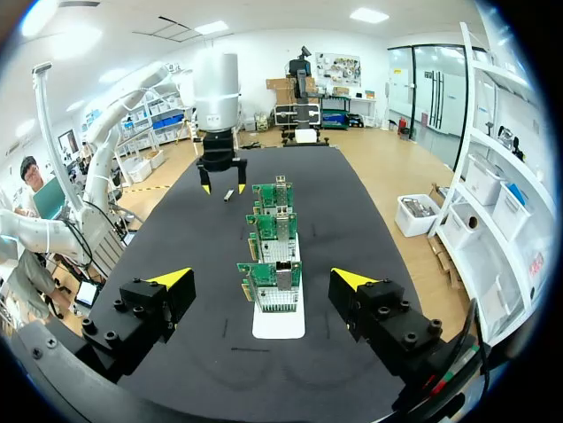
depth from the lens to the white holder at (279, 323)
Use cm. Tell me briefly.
Depth: 25.0 cm.

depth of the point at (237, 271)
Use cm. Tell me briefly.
Depth: 34.1 cm.

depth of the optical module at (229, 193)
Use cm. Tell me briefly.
Depth: 54.3 cm.

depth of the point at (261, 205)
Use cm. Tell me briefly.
Depth: 31.6 cm.

